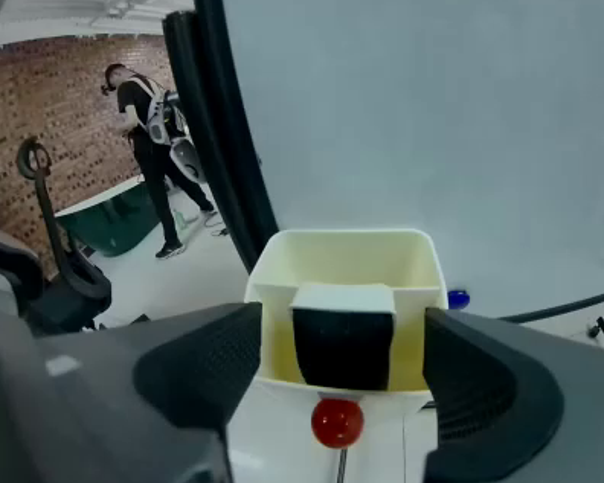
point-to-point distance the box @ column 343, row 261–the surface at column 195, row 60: 18 centimetres
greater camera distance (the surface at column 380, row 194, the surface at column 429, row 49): the surface at column 380, row 194
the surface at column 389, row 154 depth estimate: 13 centimetres
